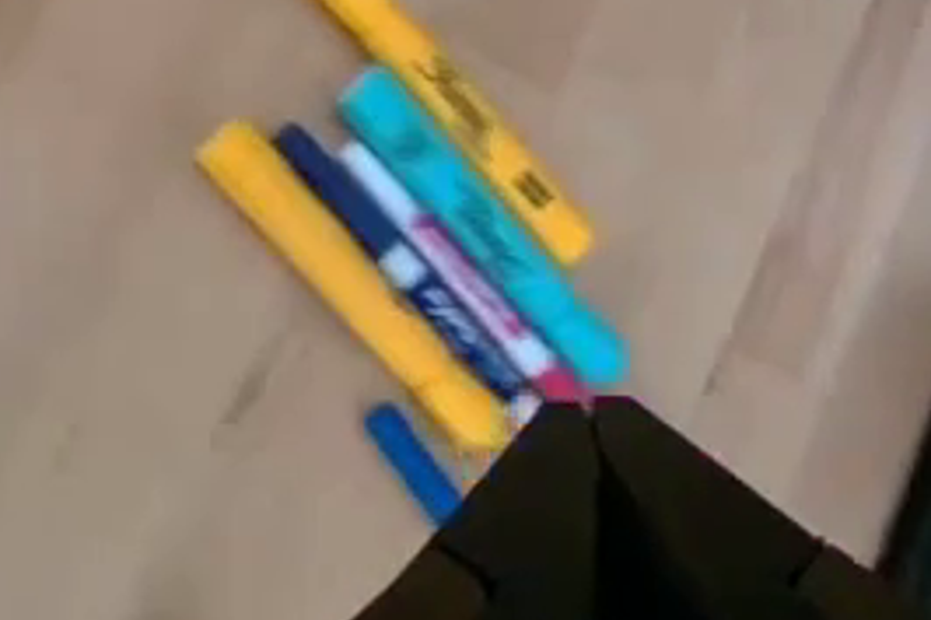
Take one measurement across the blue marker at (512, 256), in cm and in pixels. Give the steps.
True size ≈ 12.2 cm
Endpoints: (355, 81), (621, 378)
Size in pixels = sqrt((621 - 355)^2 + (378 - 81)^2) = 399 px
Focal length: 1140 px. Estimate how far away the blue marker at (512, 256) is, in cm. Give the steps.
Distance from the camera = focal length * true size / size in pixels = 1140 * 12.2 / 399 = 34.9 cm
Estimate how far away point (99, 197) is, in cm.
30.9
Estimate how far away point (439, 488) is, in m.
0.33
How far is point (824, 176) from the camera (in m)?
0.40
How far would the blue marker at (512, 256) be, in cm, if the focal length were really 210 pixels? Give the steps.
Distance from the camera = focal length * true size / size in pixels = 210 * 12.2 / 399 = 6.4 cm
